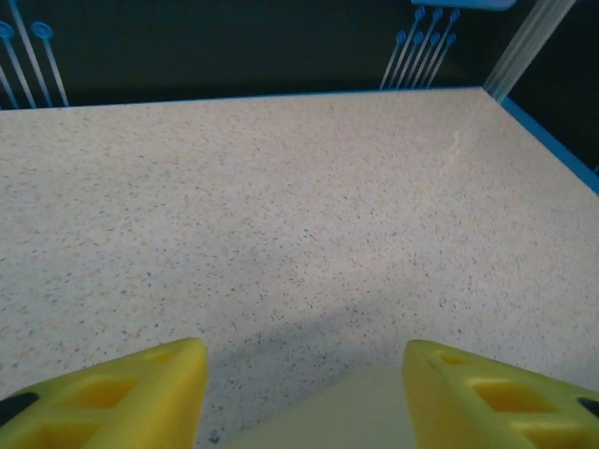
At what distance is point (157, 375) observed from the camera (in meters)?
0.070

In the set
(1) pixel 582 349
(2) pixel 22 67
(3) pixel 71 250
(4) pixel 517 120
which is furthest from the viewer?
(4) pixel 517 120

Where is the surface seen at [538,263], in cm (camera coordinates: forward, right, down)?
(45.7, 30.3, 5.0)

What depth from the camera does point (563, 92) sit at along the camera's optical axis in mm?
661

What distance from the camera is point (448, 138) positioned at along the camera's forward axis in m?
0.593

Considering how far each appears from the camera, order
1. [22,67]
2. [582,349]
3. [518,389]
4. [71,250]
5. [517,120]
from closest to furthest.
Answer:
[518,389] < [71,250] < [582,349] < [22,67] < [517,120]

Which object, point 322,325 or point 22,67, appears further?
point 22,67

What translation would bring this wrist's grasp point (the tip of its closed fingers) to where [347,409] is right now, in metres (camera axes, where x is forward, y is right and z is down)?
(0.206, 0.039, 0.119)

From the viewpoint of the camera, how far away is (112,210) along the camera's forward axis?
1.243 ft

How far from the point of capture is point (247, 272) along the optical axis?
366 millimetres

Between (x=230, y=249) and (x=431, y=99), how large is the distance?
49.4cm

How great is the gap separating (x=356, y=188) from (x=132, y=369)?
42.2 centimetres

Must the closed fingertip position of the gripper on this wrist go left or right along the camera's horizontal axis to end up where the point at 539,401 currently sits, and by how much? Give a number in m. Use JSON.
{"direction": "right", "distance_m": 0.041}

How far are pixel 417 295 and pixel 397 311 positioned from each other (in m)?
0.035

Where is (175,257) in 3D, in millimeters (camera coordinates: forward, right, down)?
(359, -122, 33)

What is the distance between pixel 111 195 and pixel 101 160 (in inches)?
2.27

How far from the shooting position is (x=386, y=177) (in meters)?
0.501

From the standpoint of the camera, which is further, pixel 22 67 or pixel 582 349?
pixel 22 67

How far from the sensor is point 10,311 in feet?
0.977

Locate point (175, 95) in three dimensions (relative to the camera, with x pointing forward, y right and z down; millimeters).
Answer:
(529, -181, -187)

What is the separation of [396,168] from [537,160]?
0.281 metres

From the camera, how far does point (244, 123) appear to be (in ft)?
1.672

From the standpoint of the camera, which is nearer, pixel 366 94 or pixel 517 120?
pixel 366 94

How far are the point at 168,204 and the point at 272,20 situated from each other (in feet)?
0.976

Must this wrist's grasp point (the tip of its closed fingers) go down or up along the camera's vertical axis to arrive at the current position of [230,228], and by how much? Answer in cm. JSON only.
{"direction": "up", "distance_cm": 2.9}

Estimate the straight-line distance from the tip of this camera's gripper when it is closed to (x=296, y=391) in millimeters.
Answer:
237

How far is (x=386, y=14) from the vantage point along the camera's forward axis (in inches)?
21.88
